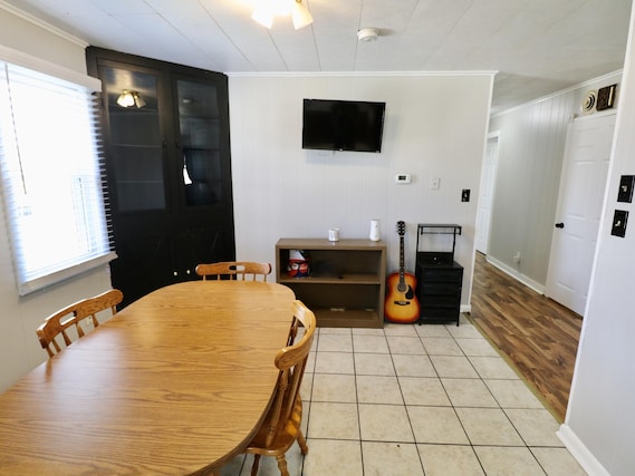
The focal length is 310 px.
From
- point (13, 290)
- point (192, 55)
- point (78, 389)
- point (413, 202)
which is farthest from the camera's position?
point (413, 202)

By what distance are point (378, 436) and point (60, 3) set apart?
9.89 feet

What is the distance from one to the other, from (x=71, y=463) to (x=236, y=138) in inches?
109

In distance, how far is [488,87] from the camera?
9.38 feet

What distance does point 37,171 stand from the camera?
200 centimetres

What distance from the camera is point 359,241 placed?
305 centimetres

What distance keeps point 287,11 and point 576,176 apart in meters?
3.35

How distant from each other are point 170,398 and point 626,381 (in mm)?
1827

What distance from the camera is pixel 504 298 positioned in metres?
3.68

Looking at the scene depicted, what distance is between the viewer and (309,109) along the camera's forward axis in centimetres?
280

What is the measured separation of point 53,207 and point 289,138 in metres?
1.92

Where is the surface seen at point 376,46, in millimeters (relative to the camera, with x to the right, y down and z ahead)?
(437, -1414, 2303)

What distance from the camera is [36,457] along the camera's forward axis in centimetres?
75

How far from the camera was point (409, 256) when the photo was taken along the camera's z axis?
3.20m

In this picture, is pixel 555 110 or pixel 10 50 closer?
pixel 10 50

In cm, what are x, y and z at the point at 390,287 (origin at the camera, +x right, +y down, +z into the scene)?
(72, 49, 310)

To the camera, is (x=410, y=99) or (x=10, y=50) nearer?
(x=10, y=50)

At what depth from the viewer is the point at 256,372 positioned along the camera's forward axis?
1.08m

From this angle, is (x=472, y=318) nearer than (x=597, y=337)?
No

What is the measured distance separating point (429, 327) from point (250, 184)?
87.8 inches

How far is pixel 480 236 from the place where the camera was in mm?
5622

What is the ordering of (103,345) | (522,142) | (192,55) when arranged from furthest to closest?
(522,142) > (192,55) > (103,345)

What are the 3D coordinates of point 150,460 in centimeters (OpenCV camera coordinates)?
(-40, 53, 75)
